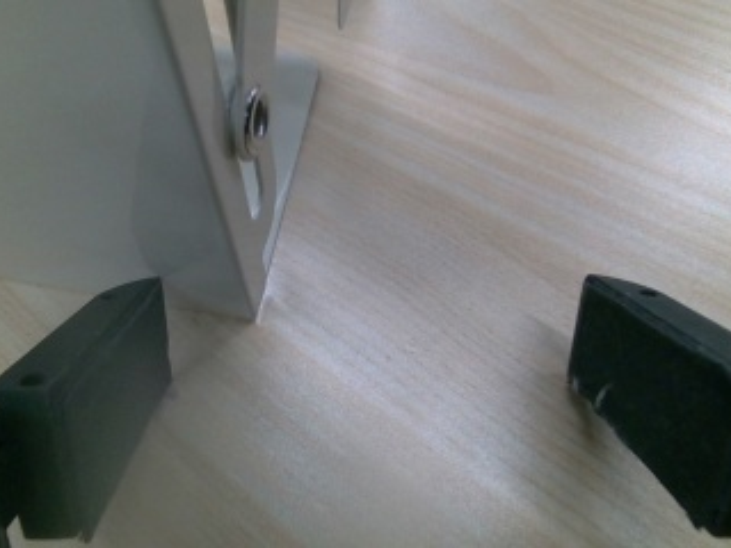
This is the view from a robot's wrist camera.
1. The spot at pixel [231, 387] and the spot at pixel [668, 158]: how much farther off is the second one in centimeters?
~3.7 centimeters
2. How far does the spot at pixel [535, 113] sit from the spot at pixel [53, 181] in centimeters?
~12.3 centimeters
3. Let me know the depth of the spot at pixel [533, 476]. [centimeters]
~9.8 centimeters
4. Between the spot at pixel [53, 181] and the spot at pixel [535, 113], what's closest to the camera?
The spot at pixel [53, 181]
